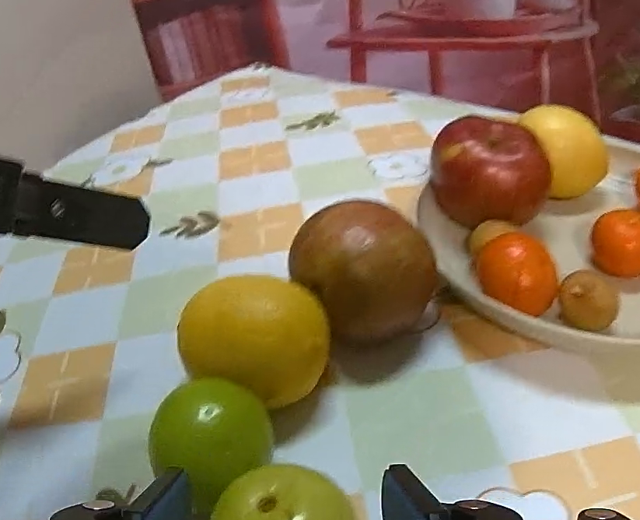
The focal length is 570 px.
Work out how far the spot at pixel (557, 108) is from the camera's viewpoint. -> 0.320 metres
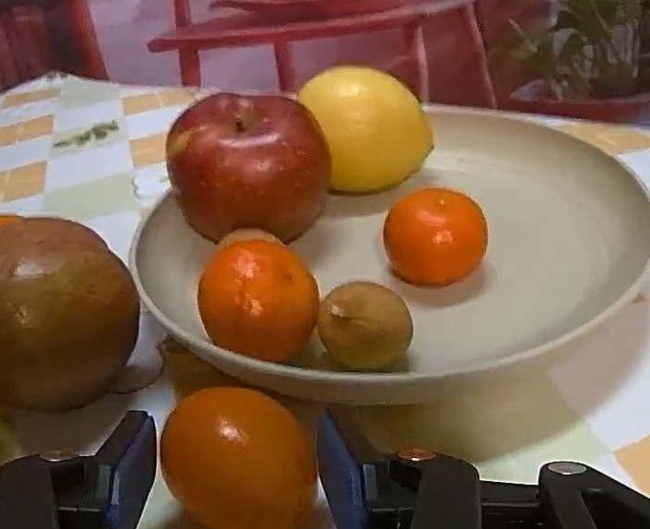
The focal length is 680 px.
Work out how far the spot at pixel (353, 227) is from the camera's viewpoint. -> 0.282 metres
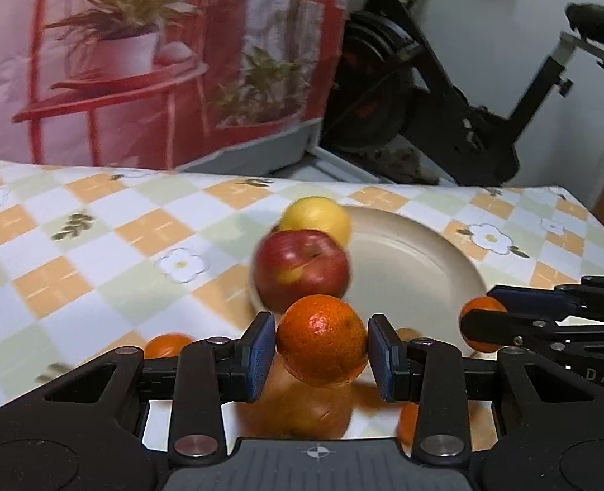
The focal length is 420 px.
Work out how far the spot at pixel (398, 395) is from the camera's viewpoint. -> 0.107 metres
